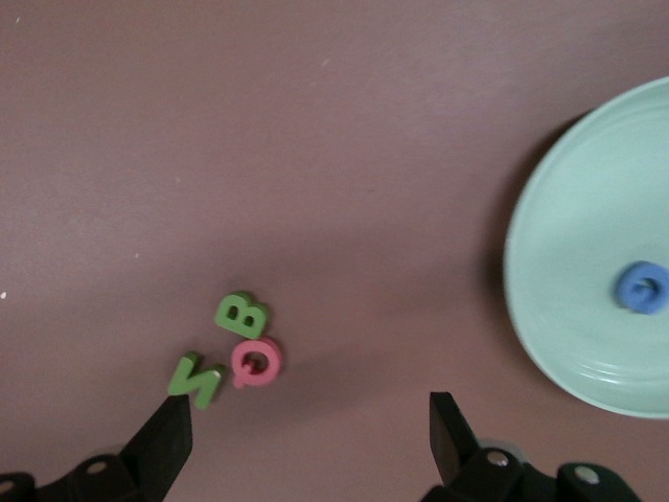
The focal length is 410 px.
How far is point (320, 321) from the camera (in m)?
0.269
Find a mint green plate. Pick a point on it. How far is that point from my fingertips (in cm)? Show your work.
Where the fingertips would meet: pixel (310, 400), depth ≈ 16.4 cm
Mint green plate: pixel (591, 214), depth ≈ 24.4 cm
Ahead = object depth - fingertip depth = 24.4 - 16.4 = 8.0 cm
Right of the fingertips ≈ 16.5 cm
Down from the fingertips ≈ -8.3 cm
Straight-line distance = √(ahead² + right² + down²) = √(8.0² + 16.5² + (-8.3)²) = 20.1 cm
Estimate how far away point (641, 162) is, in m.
0.237
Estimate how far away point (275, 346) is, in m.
0.270
